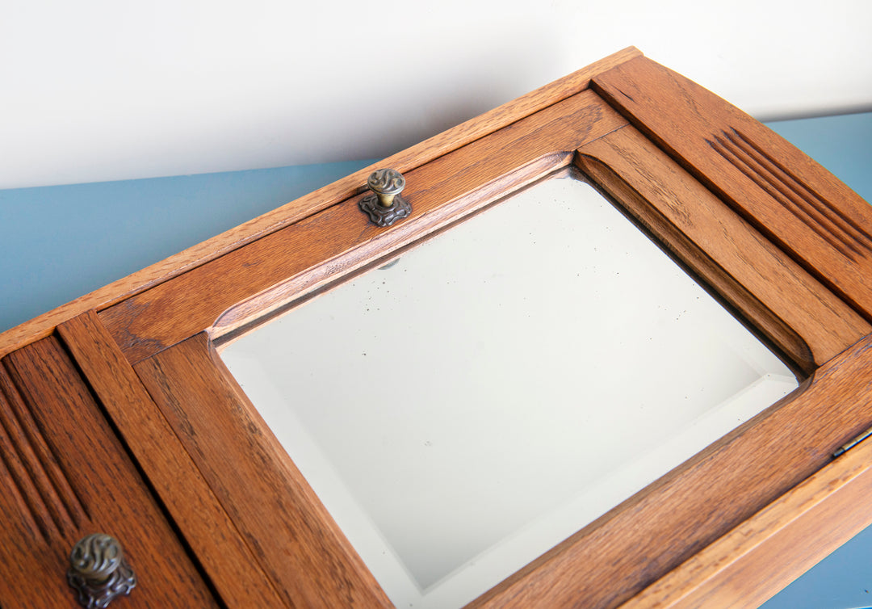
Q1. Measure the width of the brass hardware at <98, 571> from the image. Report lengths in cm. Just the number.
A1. 3.1

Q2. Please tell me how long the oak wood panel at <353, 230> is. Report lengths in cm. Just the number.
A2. 28.8

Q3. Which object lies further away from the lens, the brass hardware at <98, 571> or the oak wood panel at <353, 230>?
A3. oak wood panel

